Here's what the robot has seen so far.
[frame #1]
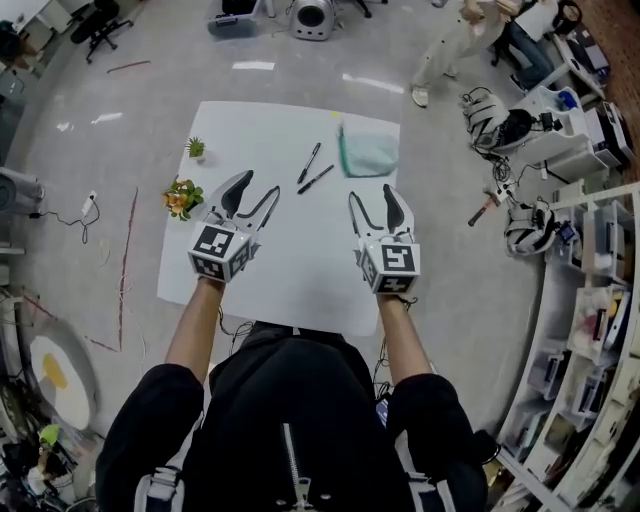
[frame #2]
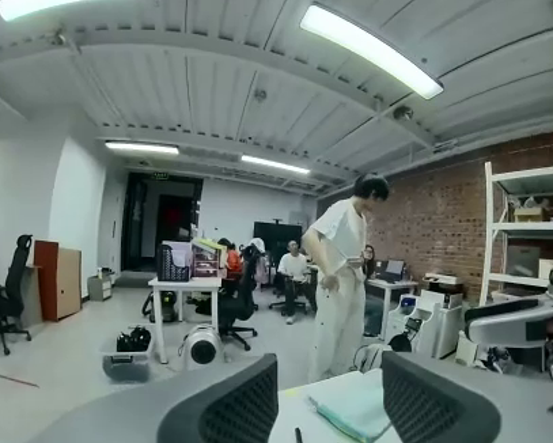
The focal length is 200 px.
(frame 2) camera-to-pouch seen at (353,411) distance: 0.3 m.
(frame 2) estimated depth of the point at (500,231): 1.2 m.
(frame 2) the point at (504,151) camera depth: 1.4 m.
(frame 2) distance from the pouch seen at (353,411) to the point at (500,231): 2.2 m.
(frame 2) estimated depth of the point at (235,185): 4.9 m.
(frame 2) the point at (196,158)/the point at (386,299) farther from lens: The point at (196,158).
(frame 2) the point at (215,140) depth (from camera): 3.6 m.
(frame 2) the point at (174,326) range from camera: 2.4 m.
